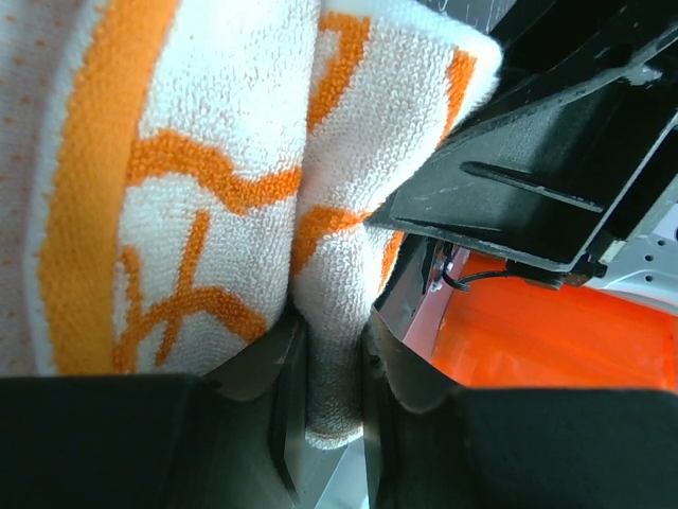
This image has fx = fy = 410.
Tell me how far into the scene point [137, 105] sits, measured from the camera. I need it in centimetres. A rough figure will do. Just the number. 7
